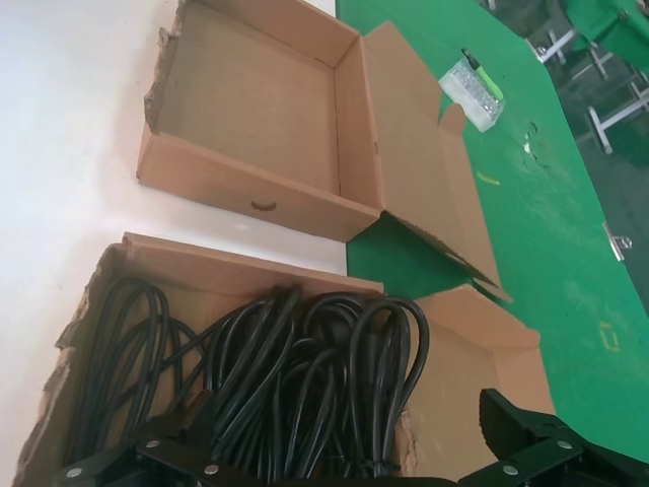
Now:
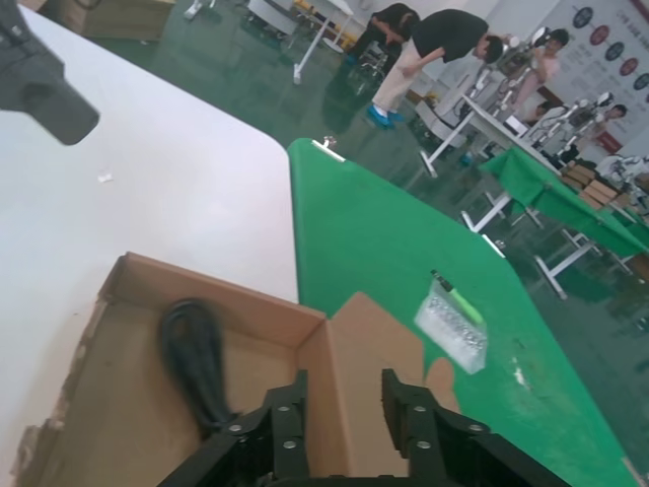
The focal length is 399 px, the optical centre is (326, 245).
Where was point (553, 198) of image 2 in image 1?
[626, 32]
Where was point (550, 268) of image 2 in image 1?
[602, 121]
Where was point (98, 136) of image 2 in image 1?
out of view
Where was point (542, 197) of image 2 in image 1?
[612, 29]
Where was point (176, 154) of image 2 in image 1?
out of view
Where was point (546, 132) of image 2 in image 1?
out of view
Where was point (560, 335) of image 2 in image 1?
[594, 187]
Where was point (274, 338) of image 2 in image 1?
[316, 54]
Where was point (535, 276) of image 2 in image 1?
[584, 129]
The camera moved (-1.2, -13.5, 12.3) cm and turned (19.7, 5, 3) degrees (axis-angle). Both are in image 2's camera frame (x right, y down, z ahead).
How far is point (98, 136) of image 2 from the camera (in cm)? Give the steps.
In image 1: out of view, so can't triangulate
Depth by eye ≈ 43.5 cm
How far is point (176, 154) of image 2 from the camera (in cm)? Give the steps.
In image 1: out of view, so can't triangulate
Depth by eye ≈ 49.2 cm
